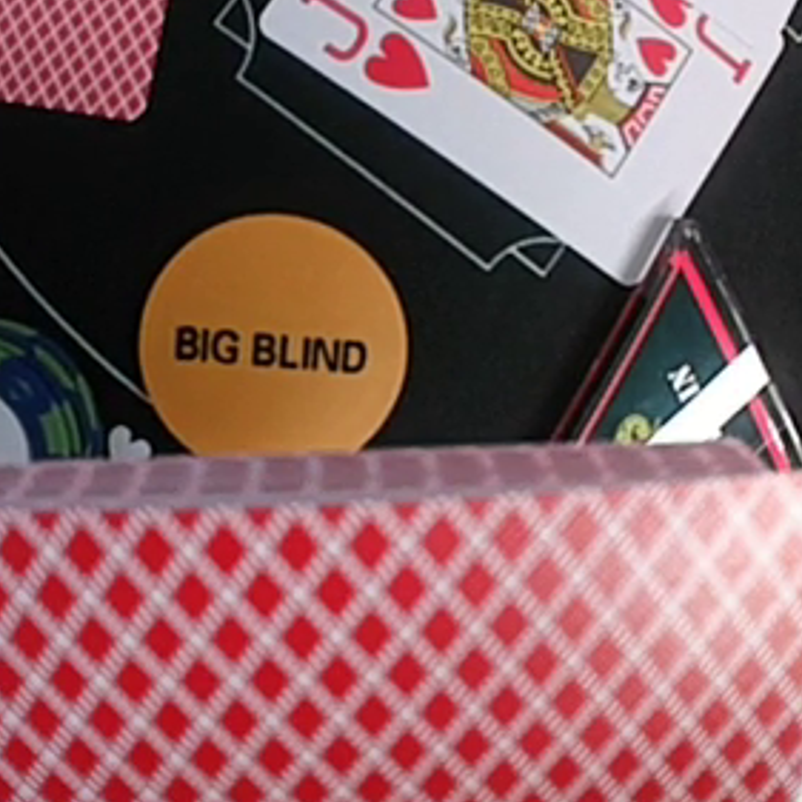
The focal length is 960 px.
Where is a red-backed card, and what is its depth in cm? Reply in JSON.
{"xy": [452, 712], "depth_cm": 5.2}
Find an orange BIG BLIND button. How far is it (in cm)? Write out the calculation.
Position in the image: (275, 346)
Opposite edges: (141, 335), (406, 335)
Size in the image = 406 − 141 = 265 px
True size ≈ 4.8 cm
Distance from the camera = focal length × true size / size in the image = 960 × 4.8 / 265 = 17.4 cm
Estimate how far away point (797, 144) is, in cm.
18.1
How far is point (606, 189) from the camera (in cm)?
17.9
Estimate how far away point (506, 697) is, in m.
0.052
